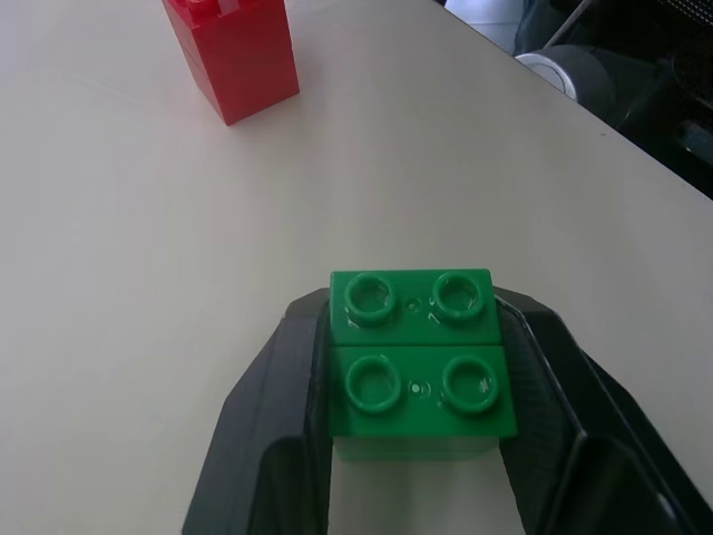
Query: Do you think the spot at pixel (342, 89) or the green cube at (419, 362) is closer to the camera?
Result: green cube at (419, 362)
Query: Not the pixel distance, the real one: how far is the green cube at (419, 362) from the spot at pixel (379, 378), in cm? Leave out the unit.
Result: 0.8
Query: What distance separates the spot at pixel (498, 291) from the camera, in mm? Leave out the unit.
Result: 91
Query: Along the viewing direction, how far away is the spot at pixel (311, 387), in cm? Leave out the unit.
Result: 6.4
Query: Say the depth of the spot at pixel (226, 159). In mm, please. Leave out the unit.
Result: 139
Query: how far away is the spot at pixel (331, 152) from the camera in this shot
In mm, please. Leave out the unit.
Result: 138
